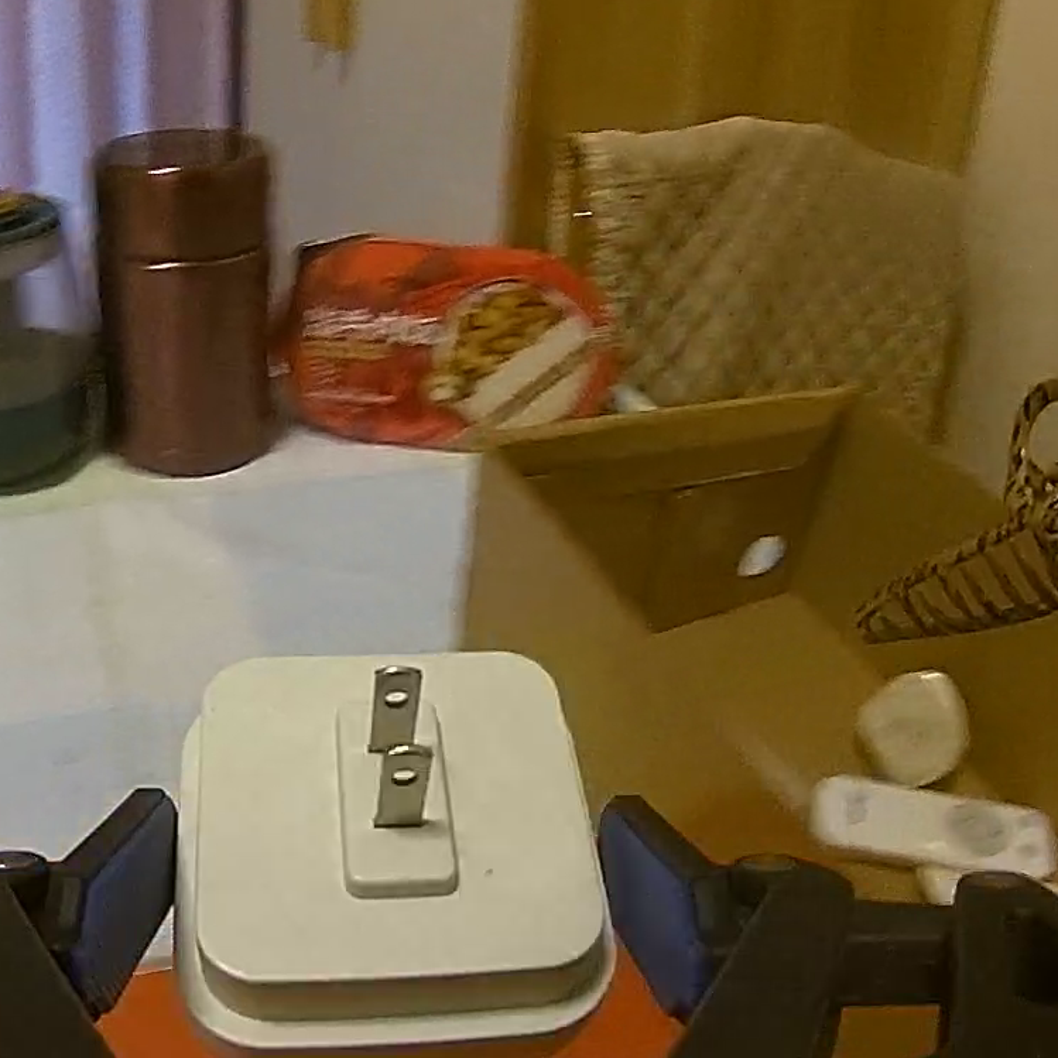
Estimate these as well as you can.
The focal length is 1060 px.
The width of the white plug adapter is 5cm.
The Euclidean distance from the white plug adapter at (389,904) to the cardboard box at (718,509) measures 40cm.
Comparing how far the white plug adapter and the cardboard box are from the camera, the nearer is the white plug adapter.
